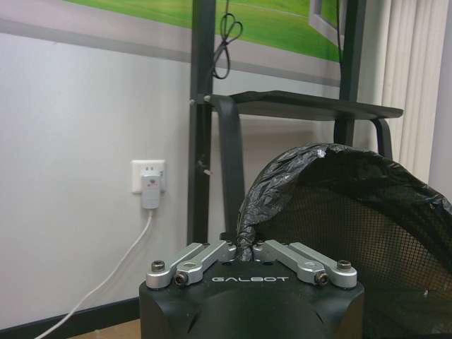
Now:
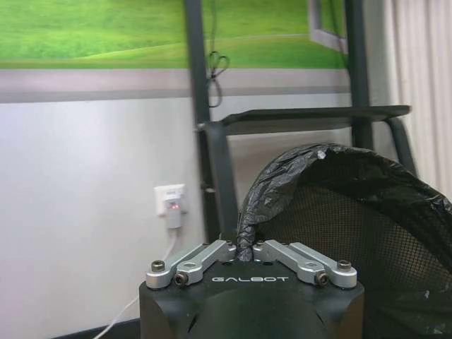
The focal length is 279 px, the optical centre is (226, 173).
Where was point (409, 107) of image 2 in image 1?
[402, 111]
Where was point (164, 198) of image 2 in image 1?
[141, 174]
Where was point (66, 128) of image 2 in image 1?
[23, 73]
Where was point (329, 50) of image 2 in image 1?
[324, 39]
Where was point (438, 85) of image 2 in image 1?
[412, 94]
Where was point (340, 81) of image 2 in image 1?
[328, 73]
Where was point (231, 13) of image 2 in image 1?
out of view
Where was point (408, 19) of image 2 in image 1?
[401, 24]
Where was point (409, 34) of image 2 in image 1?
[399, 40]
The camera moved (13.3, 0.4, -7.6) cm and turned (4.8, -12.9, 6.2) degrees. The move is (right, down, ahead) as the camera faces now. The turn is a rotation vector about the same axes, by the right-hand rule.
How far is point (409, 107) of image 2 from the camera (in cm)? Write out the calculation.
Same point in image 1: (402, 111)
Lens distortion: small
Corrected for the turn = (402, 111) rotated by (-4.8, 12.9, -6.2) degrees = (493, 100)
Shift in x = 493 - 409 = 84 px
Pixels from centre = 493 - 226 = 267 px
Depth = (focal length * move right - pixels from centre * move ahead) / shift = (279 * 13.3 - 267 * (-7.6)) / 84 = (3710.7 - (-2029.2)) / 84 = 5739.9 / 84 = 68.3 cm
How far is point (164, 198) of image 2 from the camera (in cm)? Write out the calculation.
Same point in image 1: (141, 174)
Lens distortion: small
Corrected for the turn = (141, 174) rotated by (-4.8, 12.9, -6.2) degrees = (208, 203)
Shift in x = 208 - 164 = 44 px
Pixels from centre = 208 - 226 = -18 px
Depth = (focal length * move right - pixels from centre * move ahead) / shift = (279 * 13.3 - (-18) * (-7.6)) / 44 = (3710.7 - 136.8) / 44 = 3573.9 / 44 = 81.2 cm
